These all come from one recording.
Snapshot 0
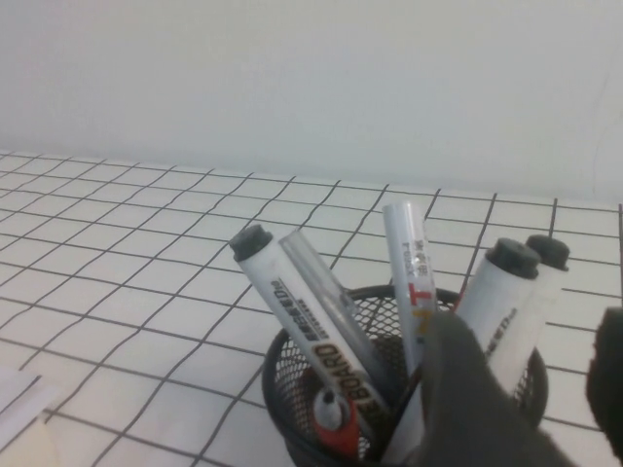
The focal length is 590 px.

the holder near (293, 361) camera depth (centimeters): 21
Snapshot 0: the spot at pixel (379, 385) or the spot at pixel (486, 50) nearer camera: spot at pixel (379, 385)
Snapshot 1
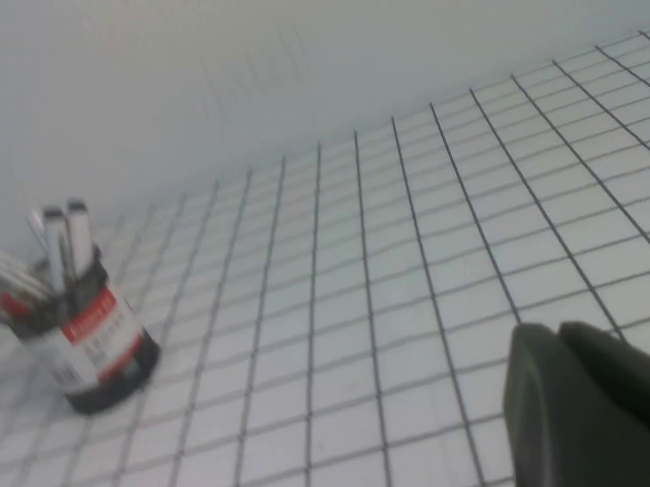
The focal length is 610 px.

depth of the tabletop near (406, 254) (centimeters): 49
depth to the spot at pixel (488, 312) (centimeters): 40
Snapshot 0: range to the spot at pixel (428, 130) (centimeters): 51
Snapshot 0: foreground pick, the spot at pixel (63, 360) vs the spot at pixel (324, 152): spot at pixel (63, 360)
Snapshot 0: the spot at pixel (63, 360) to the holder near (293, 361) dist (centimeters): 21
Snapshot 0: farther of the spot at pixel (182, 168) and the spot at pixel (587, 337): spot at pixel (182, 168)
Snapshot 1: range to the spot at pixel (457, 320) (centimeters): 40
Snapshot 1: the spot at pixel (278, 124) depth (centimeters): 76
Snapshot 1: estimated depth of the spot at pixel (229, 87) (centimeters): 74
